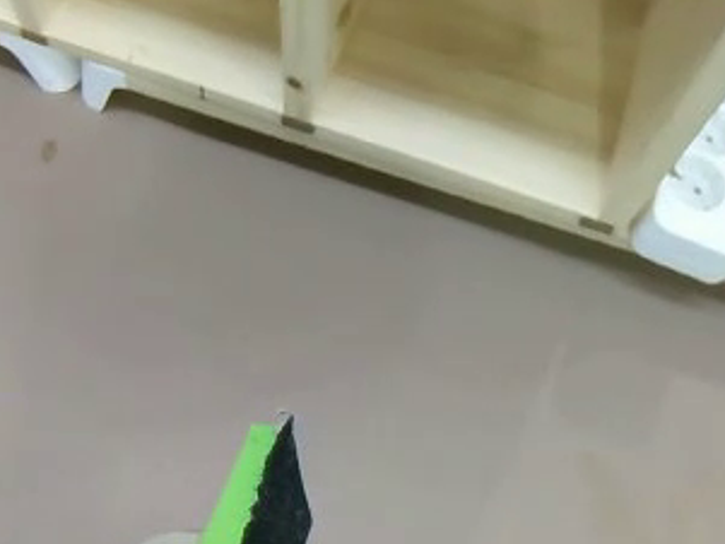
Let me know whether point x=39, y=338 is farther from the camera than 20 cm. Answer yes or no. Yes.
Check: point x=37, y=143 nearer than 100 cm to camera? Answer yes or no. Yes.
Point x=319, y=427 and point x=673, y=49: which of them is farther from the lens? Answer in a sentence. Ranking point x=319, y=427 and point x=673, y=49 by depth, the farther comes out as point x=319, y=427.
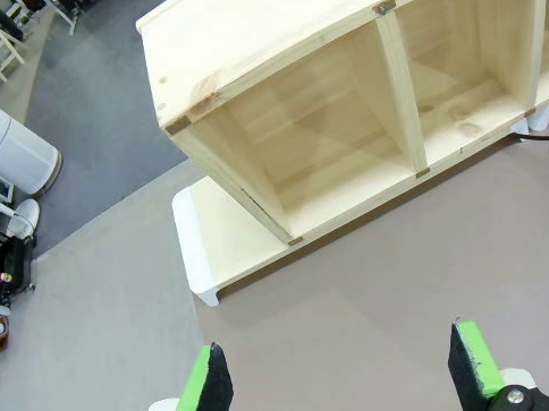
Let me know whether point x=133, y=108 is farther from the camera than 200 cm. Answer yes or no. Yes.
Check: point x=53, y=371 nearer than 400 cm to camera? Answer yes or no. Yes.
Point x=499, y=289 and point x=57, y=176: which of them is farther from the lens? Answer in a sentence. Ranking point x=499, y=289 and point x=57, y=176 by depth, the farther comes out as point x=57, y=176.
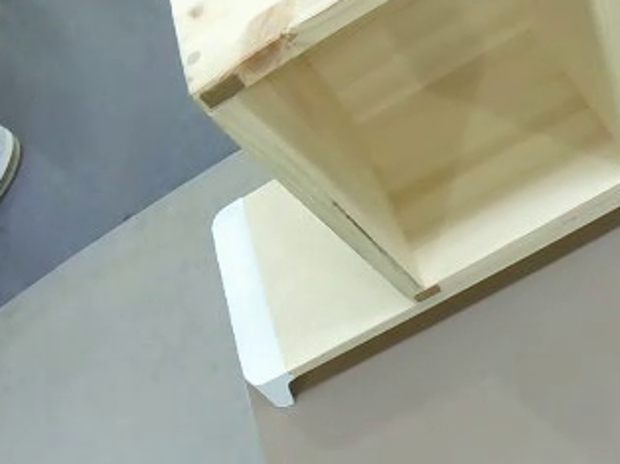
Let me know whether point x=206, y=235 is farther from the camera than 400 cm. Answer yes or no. No.
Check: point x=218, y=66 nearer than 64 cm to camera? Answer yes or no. Yes.
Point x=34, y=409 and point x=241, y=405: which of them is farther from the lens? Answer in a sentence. Ranking point x=34, y=409 and point x=241, y=405 by depth, the farther comes out as point x=34, y=409.
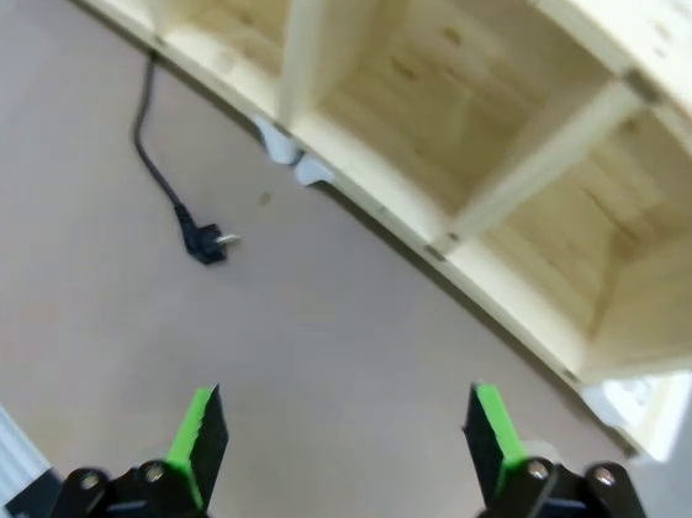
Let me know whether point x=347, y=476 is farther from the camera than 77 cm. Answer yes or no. No.
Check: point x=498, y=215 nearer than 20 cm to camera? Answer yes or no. No.
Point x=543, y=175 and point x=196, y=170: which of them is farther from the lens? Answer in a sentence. Ranking point x=543, y=175 and point x=196, y=170 by depth, the farther comes out as point x=196, y=170.
